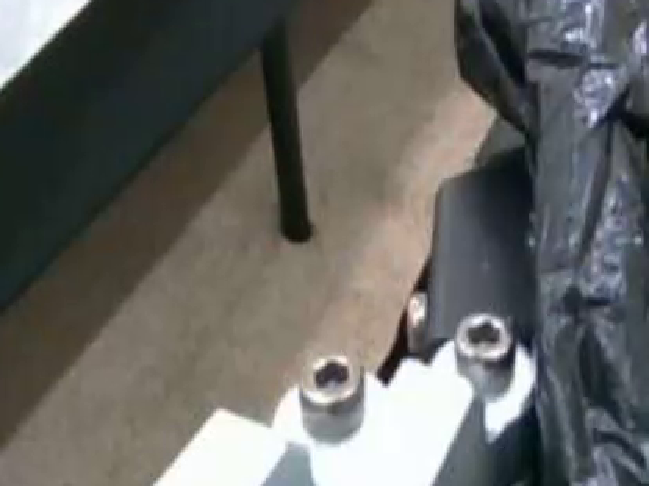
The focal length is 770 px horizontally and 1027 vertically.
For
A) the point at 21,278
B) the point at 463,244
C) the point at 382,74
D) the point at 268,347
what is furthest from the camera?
the point at 382,74

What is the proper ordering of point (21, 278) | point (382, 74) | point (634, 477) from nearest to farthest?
point (634, 477) → point (21, 278) → point (382, 74)

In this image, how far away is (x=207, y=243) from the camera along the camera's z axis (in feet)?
2.429

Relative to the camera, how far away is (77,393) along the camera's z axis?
65.7 cm

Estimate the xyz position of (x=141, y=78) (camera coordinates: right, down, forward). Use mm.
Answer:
(-103, -73, 468)

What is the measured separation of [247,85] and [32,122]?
0.485 meters

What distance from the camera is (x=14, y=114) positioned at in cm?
39.6

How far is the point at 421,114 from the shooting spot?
0.825 m

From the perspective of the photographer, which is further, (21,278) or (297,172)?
(297,172)

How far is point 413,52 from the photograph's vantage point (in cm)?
89.9

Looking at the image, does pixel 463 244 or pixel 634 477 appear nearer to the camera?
pixel 634 477

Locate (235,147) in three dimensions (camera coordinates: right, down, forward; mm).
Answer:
(-87, -75, 816)

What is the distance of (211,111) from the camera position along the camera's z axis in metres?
0.854

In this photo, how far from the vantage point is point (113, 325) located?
2.268ft

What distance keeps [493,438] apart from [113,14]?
0.383 meters

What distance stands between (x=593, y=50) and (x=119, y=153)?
0.406 m

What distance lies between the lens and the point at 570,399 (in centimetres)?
8.2

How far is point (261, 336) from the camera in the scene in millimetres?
671

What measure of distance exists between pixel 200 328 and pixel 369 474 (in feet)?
2.015

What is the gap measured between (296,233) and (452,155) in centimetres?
17.6

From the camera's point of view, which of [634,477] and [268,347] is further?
[268,347]

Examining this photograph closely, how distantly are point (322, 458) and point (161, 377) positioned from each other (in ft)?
1.913

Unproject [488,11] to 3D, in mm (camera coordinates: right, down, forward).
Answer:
(26, -28, 118)
